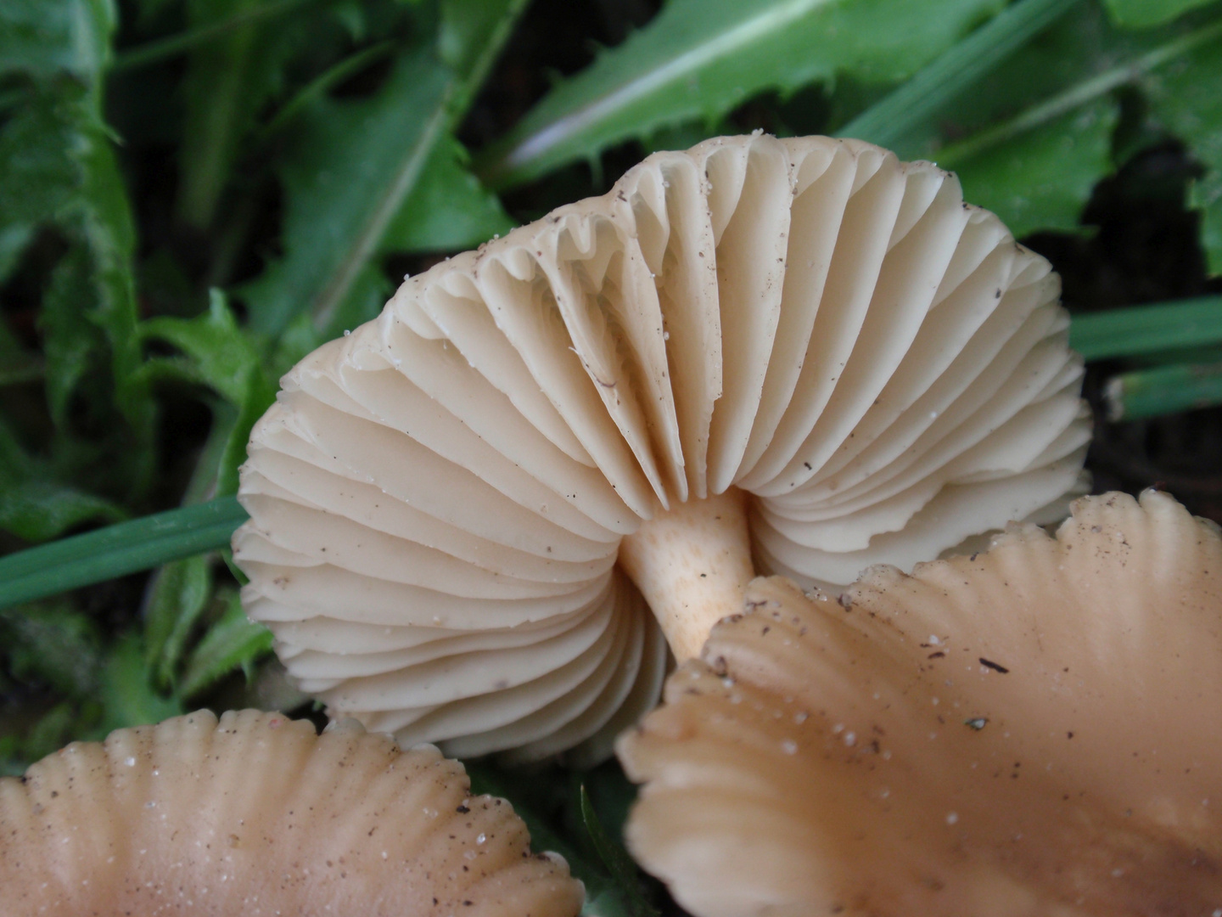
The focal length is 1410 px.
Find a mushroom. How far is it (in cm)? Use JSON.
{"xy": [649, 439], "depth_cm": 6.7}
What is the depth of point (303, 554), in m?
0.067
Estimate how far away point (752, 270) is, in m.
0.061
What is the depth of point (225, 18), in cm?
9.0
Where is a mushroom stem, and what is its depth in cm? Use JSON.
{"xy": [692, 566], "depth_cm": 7.0}
